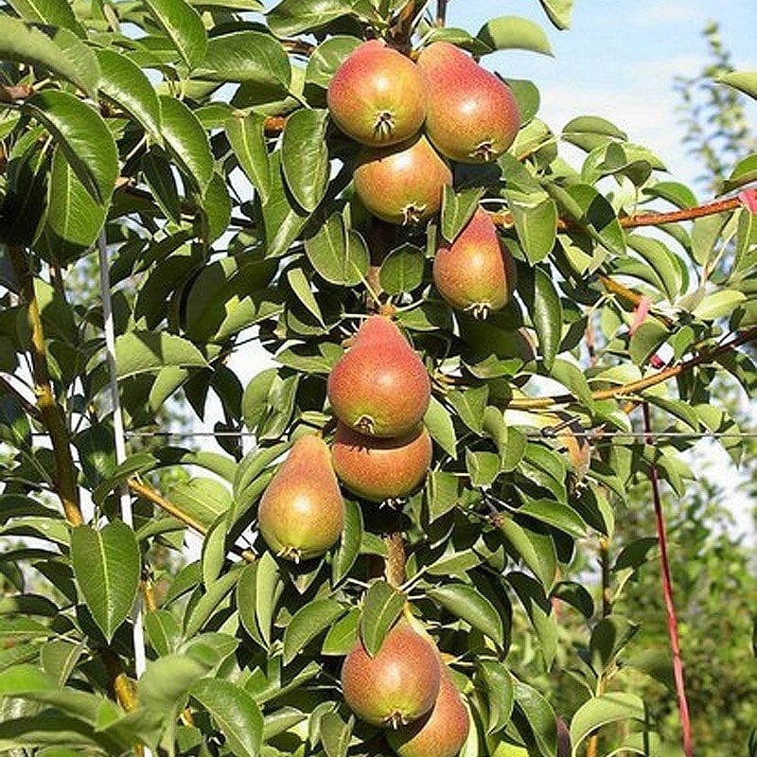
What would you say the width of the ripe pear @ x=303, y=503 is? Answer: 6 centimetres
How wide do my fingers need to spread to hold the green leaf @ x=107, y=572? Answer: 5 centimetres
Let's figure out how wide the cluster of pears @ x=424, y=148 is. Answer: 14 centimetres
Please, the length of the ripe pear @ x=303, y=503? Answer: 10 centimetres
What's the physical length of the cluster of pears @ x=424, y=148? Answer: 23 centimetres
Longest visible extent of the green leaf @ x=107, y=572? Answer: 8 centimetres
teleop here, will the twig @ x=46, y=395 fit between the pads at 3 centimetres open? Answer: yes
